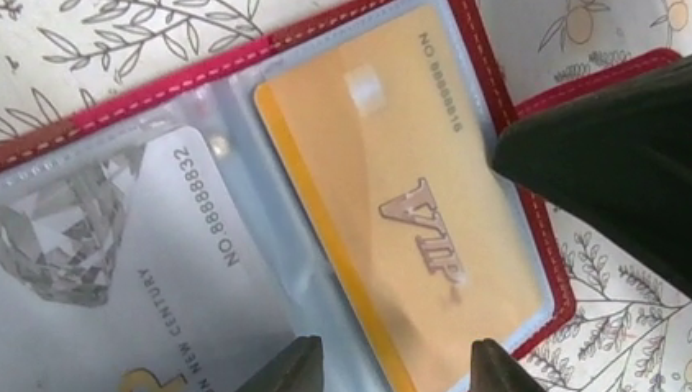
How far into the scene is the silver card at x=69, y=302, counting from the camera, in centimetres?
12.6 cm.
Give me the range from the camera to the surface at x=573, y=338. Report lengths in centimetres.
20.7 cm.
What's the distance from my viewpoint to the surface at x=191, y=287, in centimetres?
13.7 cm.
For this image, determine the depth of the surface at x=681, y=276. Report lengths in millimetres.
151 mm.
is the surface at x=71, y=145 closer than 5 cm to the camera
No.
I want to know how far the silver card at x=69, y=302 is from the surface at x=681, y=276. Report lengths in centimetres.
12.6 cm.
